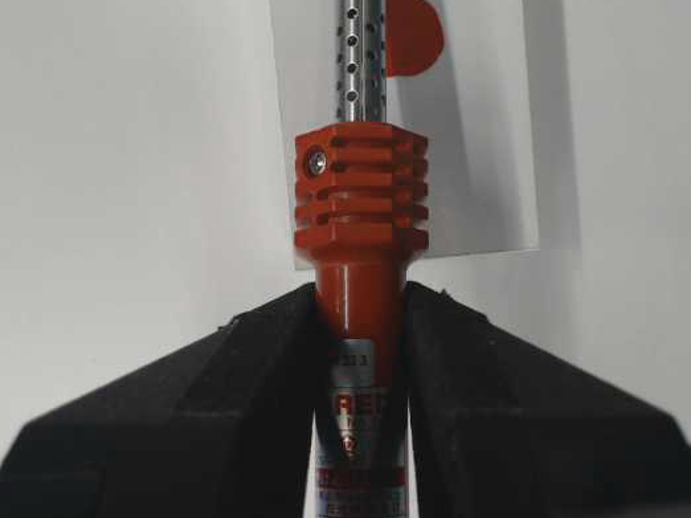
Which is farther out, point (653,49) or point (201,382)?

My answer is point (653,49).

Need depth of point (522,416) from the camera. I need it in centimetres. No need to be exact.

Its depth is about 8 cm.

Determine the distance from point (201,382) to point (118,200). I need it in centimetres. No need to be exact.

Estimated: 12 cm.

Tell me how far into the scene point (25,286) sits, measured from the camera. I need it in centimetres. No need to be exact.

Somewhere near 20 cm.

